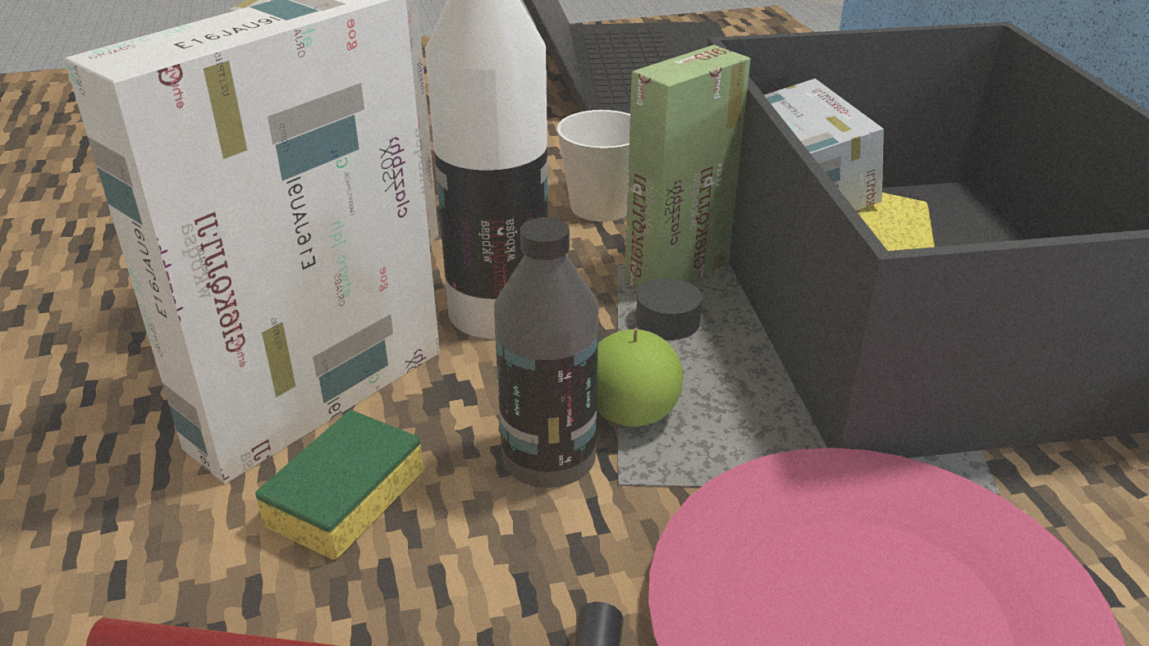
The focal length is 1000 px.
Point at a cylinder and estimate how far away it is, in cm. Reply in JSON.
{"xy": [669, 308], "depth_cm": 81.4}
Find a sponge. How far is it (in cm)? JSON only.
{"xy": [340, 483], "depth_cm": 64.3}
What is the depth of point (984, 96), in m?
0.995
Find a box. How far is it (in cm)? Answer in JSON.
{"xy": [267, 214], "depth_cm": 62.7}
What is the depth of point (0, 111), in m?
1.213
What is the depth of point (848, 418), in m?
0.675
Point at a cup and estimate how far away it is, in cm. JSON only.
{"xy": [596, 165], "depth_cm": 94.4}
